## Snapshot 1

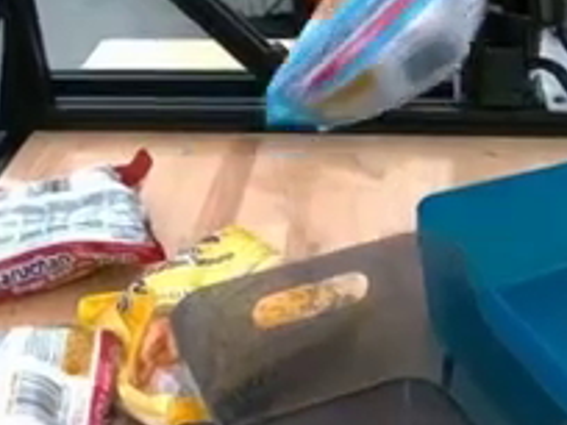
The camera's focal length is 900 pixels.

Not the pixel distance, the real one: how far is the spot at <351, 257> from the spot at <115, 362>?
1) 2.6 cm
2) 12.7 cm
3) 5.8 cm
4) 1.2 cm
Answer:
2
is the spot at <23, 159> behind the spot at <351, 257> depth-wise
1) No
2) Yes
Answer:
2
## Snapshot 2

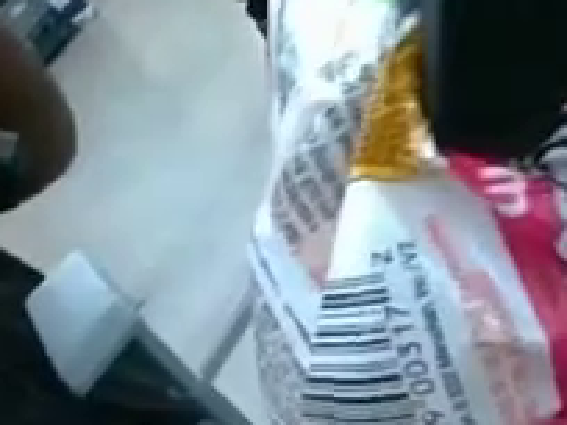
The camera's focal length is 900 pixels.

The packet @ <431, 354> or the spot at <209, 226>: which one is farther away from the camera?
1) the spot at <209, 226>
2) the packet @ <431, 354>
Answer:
1
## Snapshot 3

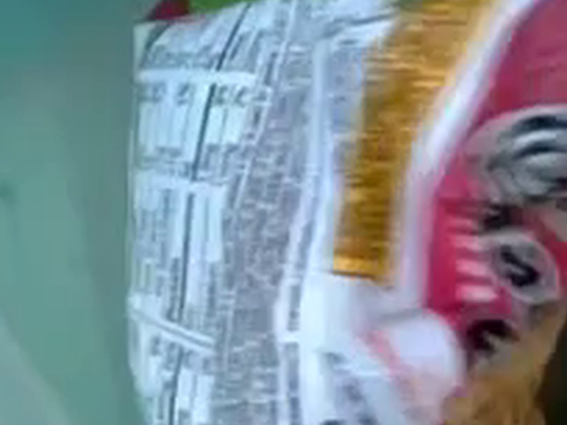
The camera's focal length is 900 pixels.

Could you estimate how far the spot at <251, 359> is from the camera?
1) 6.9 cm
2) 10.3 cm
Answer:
2
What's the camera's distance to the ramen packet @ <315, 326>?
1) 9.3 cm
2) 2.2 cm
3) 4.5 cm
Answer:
1
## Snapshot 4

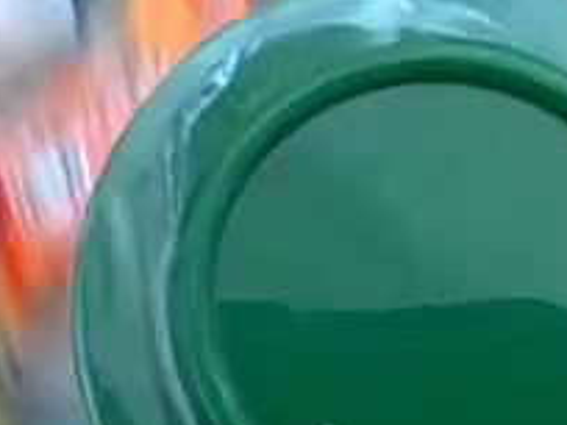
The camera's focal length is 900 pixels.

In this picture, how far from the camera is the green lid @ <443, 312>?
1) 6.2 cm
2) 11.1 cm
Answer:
1
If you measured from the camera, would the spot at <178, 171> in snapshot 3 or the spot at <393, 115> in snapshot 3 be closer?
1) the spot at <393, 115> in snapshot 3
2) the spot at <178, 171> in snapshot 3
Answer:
1
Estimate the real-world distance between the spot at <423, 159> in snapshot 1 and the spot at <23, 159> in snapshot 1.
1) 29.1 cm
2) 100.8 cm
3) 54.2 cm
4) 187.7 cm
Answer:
1
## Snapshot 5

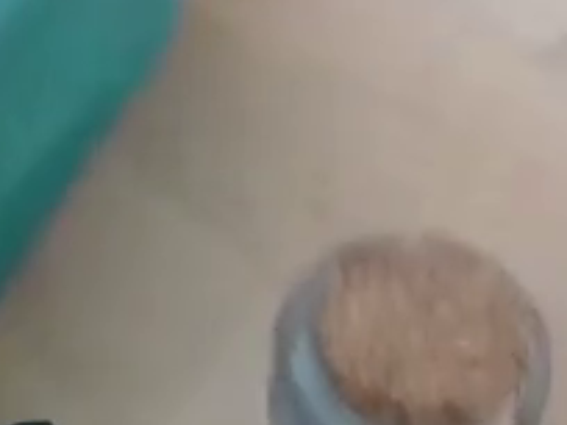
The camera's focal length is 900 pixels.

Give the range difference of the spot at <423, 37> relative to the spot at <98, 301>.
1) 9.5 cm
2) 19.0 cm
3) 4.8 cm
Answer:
3
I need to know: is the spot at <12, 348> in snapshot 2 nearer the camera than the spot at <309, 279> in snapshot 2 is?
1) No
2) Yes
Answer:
1
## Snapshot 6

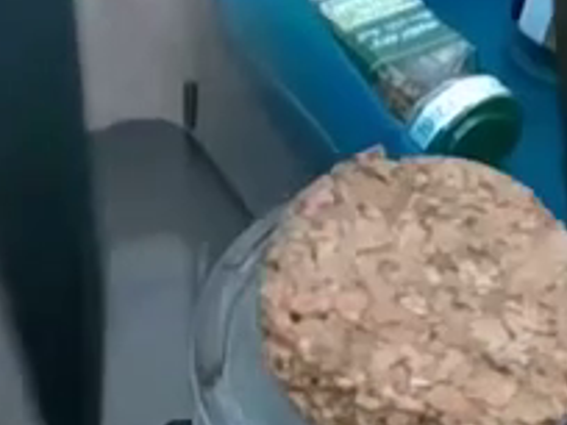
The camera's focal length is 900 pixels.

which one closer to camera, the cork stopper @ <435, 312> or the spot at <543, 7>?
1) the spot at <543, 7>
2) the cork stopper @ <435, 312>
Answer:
2
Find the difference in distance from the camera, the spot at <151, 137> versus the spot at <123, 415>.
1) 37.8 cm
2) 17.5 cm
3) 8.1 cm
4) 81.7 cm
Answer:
3
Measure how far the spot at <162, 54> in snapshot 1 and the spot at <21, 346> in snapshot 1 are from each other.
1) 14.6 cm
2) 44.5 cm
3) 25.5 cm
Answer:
2
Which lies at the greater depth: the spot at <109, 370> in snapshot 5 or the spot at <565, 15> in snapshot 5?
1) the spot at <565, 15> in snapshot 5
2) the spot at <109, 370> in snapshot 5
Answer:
1
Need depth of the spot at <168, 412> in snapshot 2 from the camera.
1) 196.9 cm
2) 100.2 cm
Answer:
2
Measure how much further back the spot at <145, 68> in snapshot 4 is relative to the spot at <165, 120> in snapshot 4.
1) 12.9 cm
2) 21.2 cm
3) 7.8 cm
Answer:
1
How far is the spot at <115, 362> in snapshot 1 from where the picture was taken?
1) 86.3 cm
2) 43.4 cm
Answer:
2
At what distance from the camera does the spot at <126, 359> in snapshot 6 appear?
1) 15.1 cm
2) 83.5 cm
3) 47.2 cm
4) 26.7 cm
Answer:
4
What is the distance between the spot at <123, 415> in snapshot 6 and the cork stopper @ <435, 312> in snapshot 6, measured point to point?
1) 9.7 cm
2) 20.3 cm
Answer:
2
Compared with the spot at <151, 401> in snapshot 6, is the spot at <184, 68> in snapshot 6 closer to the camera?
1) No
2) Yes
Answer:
1
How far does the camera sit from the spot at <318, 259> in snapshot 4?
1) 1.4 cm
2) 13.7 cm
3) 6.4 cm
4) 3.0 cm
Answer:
3
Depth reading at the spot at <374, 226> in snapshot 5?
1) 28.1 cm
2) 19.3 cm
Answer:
2
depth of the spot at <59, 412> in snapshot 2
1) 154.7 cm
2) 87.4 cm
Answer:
2
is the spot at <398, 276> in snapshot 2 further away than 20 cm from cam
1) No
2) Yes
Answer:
1
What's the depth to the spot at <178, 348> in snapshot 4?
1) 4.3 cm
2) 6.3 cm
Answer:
2
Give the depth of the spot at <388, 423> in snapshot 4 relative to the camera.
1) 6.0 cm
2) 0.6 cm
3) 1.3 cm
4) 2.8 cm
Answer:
1
